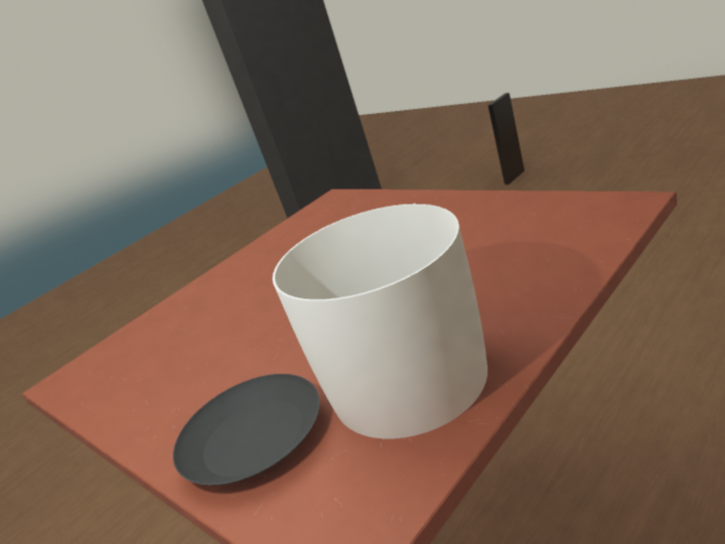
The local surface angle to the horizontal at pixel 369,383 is 88 deg.
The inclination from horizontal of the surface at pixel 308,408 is 32 deg.
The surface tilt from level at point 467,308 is 89 deg.
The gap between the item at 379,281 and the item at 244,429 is 1.2 cm.
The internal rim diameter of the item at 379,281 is 25.2 cm.
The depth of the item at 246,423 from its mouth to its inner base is 2.5 cm.
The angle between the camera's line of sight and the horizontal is 26 deg.
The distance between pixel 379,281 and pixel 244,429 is 30.8 cm.
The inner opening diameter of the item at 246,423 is 22.2 cm.
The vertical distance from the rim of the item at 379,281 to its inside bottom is 22.7 cm.
